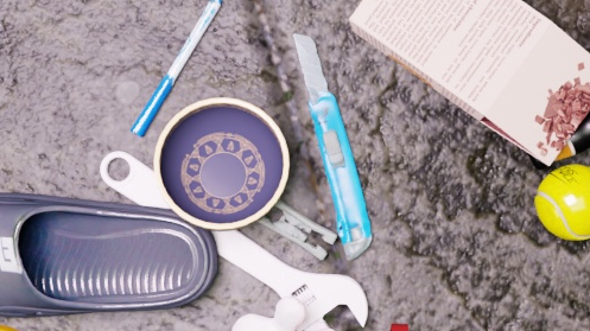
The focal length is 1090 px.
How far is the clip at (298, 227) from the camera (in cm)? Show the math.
Edge pixels: (263, 218), (326, 257)
Actual span ~ 6.6 cm
Apparent span = sqrt((326 - 263)**2 + (257 - 218)**2) = 74 px
Distance from the camera = focal length * actual span / apparent span = 1090 * 6.6 / 74 = 97.2 cm
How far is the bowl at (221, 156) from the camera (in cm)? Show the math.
Edge pixels: (153, 164), (290, 164)
Actual span ~ 11.7 cm
Apparent span = 290 - 153 = 137 px
Distance from the camera = focal length * actual span / apparent span = 1090 * 11.7 / 137 = 93.1 cm
